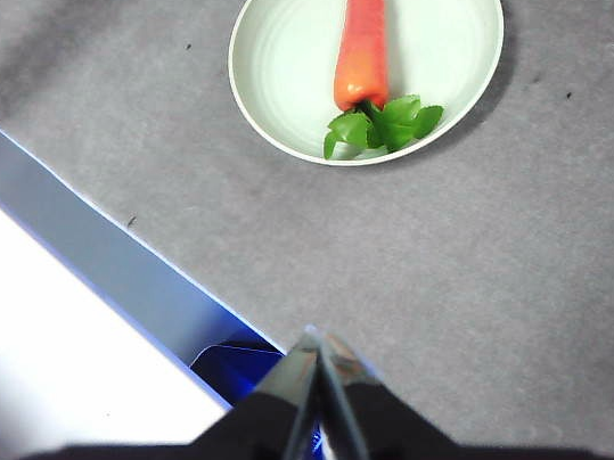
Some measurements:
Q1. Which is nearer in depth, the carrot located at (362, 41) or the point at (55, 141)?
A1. Should be the carrot located at (362, 41).

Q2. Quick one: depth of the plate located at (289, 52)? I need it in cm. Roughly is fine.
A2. Around 42 centimetres.

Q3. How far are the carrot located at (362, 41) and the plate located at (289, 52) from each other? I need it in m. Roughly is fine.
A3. Roughly 0.08 metres in a straight line.

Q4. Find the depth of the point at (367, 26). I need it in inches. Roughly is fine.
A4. 15 inches, roughly.

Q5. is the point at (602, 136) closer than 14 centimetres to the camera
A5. No.

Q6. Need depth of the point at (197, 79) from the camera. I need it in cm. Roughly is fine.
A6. 44 centimetres, roughly.

